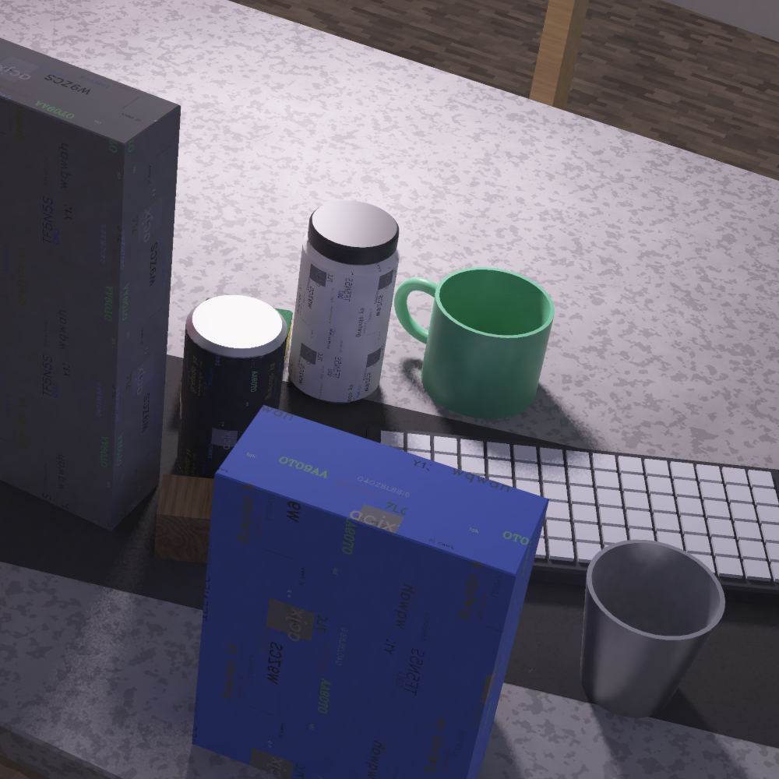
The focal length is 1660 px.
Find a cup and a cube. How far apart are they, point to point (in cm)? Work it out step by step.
Cup: at (649, 604), depth ≈ 103.7 cm
Cube: at (184, 518), depth ≈ 104.7 cm
Offset in the image plane ≈ 29.7 cm
Depth offset = 104.7 - 103.7 = 1.0 cm
Distance = sqrt(offset in the image plane^2 + depth offset^2) = sqrt(29.7^2 + 1.0^2) = 29.7 cm
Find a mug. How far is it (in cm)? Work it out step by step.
Pixel: (474, 357)
Edges: (450, 410), (483, 267)
Apparent size = sqrt((483 - 450)^2 + (410 - 267)^2) = 147 px
Actual size ≈ 11.2 cm
Depth = focal length * actual size / apparent size = 1660 * 11.2 / 147 = 126.5 cm
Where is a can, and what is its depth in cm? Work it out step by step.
Pixel: (227, 377)
Edges: (181, 384), (281, 390)
Apparent size = sqrt((281 - 181)^2 + (390 - 384)^2) = 100 px
Actual size ≈ 6.5 cm
Depth = focal length * actual size / apparent size = 1660 * 6.5 / 100 = 107.9 cm
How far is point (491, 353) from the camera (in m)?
1.188
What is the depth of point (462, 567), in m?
0.806
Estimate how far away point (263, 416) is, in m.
0.867
